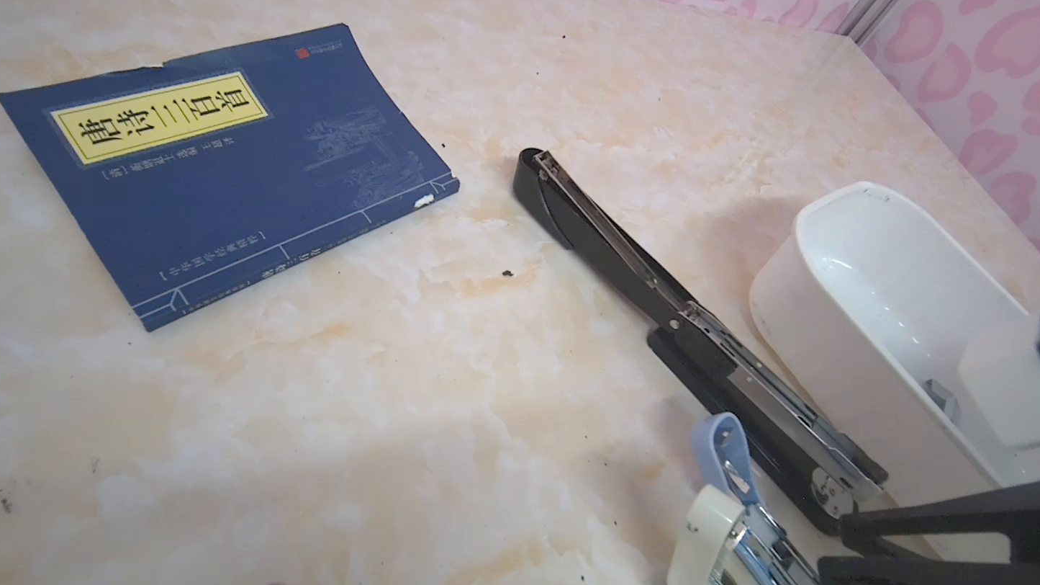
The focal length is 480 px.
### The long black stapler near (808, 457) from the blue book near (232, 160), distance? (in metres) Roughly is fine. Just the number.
0.36

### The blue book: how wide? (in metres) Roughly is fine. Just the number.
0.18

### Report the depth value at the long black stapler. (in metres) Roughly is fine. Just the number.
0.28

